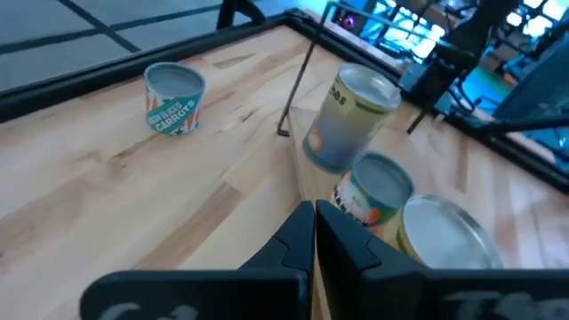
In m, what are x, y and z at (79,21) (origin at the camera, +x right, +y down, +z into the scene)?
(-1.352, -0.918, 1.852)

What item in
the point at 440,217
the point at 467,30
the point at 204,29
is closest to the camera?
the point at 440,217

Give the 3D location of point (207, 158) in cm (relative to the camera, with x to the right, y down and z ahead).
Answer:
(-9.3, -0.5, 33.6)

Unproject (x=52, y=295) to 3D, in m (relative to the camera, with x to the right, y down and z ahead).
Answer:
(-0.169, 0.095, 0.205)

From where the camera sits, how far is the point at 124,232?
25.0cm

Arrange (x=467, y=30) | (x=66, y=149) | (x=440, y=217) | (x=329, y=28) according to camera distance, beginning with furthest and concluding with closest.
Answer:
(x=329, y=28), (x=467, y=30), (x=66, y=149), (x=440, y=217)

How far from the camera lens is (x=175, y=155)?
12.74 inches

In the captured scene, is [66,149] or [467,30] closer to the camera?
[66,149]

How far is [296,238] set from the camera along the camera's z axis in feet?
0.239

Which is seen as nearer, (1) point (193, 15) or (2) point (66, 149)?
(2) point (66, 149)

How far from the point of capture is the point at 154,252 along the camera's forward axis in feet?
0.812

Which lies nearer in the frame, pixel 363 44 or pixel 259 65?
pixel 259 65

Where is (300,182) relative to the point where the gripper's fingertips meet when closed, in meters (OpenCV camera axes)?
(0.003, 0.002, 0.197)

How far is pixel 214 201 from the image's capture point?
30.1 cm

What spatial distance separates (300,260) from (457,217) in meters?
0.174

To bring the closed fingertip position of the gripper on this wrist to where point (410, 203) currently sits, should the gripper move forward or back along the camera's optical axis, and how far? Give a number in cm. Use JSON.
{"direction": "forward", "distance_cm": 7.3}

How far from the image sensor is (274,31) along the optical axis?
0.638 meters

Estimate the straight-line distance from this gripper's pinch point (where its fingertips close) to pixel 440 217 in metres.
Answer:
0.119

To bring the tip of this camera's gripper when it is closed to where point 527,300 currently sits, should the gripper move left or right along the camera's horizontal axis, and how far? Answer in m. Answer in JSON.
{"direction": "right", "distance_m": 0.020}

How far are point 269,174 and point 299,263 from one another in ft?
0.961

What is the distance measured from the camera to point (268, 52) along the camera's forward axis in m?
0.562

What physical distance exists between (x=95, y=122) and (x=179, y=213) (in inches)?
5.81

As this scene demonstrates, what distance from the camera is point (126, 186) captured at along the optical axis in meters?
0.279

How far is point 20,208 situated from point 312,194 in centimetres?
25.2

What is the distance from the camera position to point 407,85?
25.18 inches

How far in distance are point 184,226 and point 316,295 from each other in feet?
0.451

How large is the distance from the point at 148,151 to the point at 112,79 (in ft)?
0.402
